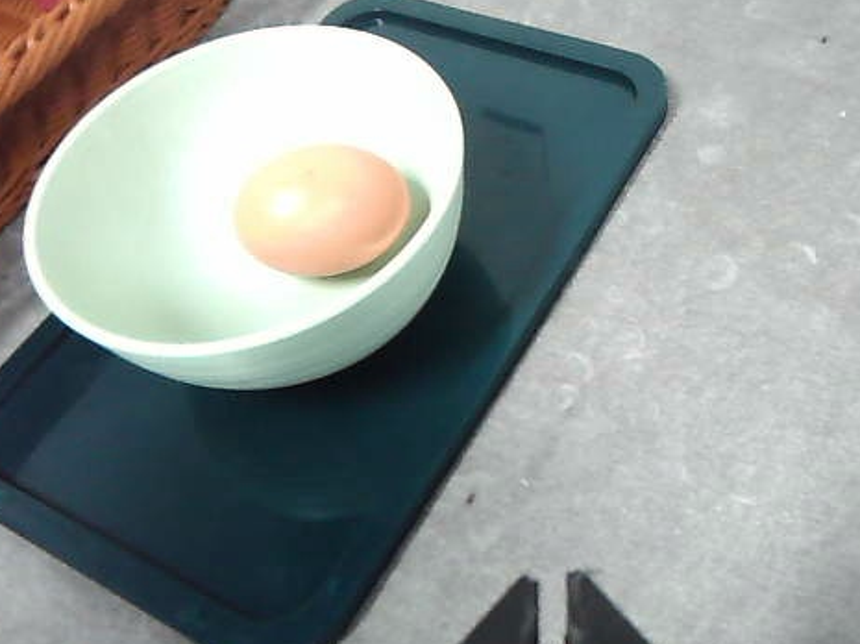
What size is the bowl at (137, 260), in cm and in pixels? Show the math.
Real span ≈ 12.6 cm
Opposite edges: (28, 206), (459, 206)
Span in the image = 459 − 28 = 431 px
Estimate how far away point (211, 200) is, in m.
0.295
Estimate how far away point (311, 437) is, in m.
0.271
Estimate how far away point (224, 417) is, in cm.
27.8
